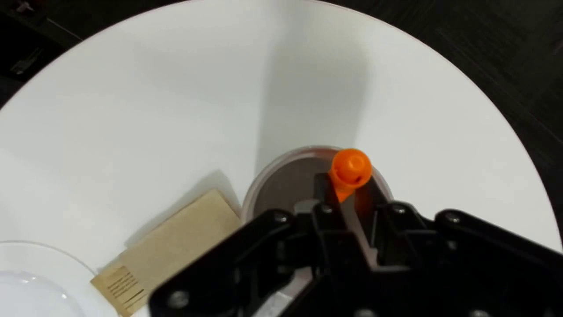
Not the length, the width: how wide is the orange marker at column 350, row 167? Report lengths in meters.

roughly 0.021 meters

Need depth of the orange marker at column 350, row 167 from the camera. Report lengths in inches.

The orange marker at column 350, row 167 sits about 6.0 inches away.

